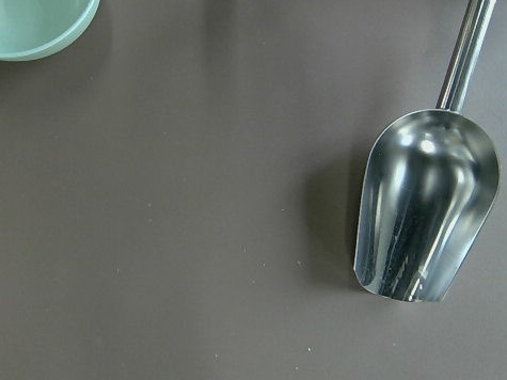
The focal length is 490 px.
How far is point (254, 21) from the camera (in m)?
0.422
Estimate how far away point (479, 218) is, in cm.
36.4
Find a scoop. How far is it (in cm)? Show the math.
Location: (427, 208)
Endpoints: (381, 134), (498, 158)
Apparent size = sqrt((498 - 381)^2 + (158 - 134)^2) = 119 px
Real size ≈ 8.6 cm
Distance from the camera = focal length * real size / apparent size = 490 * 8.6 / 119 = 35.4 cm
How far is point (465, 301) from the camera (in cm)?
38.3
